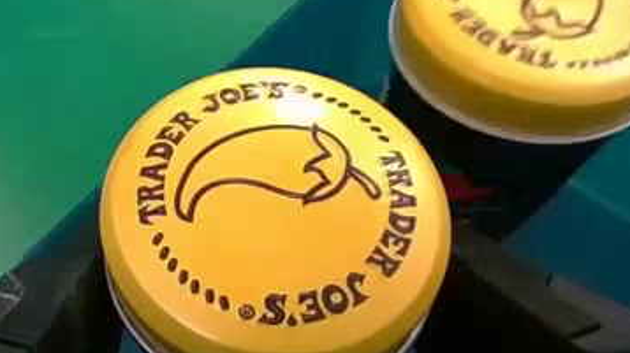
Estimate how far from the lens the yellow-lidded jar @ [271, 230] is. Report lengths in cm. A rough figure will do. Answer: 8 centimeters
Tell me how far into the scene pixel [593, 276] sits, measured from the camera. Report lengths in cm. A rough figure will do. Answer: 20 centimeters
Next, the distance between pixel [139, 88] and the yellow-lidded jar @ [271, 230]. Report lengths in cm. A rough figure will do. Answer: 17 centimeters
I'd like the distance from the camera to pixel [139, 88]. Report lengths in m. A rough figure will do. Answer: 0.23 meters
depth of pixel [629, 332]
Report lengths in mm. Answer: 70 millimeters
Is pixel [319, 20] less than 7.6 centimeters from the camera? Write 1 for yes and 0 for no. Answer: 0
